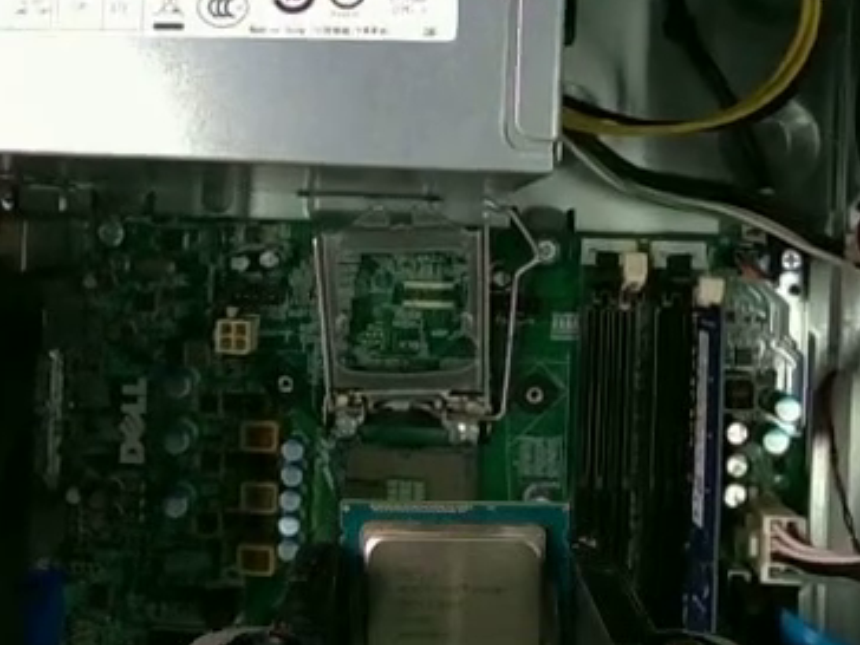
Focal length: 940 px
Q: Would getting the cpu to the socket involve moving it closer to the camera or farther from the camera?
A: farther
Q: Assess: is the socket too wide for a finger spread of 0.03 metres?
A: yes
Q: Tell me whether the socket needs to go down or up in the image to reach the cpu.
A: down
